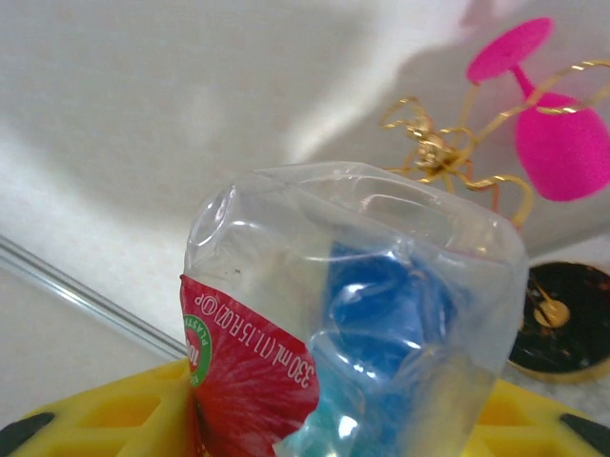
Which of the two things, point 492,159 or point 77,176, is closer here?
point 492,159

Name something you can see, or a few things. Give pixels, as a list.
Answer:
- clear red-labelled bottle (381, 314)

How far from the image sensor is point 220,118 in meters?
0.479

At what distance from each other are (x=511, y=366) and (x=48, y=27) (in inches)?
26.95

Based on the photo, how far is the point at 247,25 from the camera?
1.295 feet

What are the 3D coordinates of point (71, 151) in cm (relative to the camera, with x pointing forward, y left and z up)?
(55.9, 35.1, 12.0)

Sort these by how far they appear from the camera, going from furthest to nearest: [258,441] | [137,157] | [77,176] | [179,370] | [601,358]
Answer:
[77,176], [137,157], [601,358], [179,370], [258,441]

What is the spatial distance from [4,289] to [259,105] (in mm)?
688

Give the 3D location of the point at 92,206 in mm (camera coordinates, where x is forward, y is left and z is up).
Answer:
(640, 364, 44)

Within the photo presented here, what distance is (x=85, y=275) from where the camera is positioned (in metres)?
0.811

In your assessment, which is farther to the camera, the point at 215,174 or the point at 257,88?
the point at 215,174

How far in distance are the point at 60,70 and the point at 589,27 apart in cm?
59.0

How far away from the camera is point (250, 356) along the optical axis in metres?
0.063

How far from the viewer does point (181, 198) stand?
591 mm

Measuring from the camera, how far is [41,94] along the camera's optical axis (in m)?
0.495

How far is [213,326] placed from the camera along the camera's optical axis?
0.066 metres

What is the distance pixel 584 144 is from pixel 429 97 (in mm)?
159

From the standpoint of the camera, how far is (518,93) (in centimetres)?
40.3
